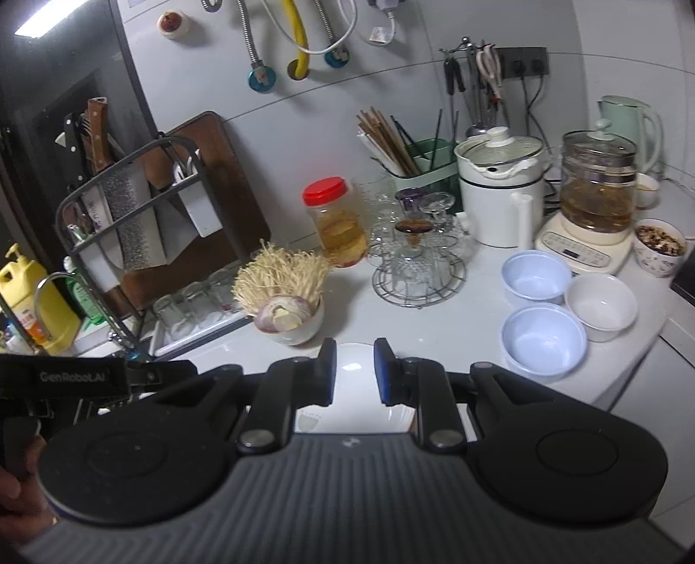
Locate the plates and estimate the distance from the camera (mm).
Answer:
(354, 362), 425 mm

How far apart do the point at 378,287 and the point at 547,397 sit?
20.66 inches

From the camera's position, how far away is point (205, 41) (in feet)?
1.520

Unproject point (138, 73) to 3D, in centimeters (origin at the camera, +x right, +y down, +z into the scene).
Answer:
(-42.6, -38.4, 44.9)

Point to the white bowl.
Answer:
(602,304)

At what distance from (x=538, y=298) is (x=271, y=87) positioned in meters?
0.606

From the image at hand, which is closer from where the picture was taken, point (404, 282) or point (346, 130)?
point (404, 282)

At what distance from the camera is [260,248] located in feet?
2.076

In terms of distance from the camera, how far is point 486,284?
51.9 cm

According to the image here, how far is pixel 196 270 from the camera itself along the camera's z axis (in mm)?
603

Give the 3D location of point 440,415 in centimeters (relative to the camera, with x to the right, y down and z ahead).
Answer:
(1.9, 3.3, 6.3)

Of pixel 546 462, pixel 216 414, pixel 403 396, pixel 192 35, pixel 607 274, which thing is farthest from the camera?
pixel 192 35

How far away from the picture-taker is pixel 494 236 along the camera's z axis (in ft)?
1.893

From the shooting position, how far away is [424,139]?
0.705 metres

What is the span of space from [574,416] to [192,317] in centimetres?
70.1

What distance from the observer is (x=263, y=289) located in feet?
1.654

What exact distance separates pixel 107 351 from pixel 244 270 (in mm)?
529

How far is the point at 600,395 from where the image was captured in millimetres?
289

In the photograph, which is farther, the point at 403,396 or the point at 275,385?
the point at 403,396

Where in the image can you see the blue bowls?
(537, 276)
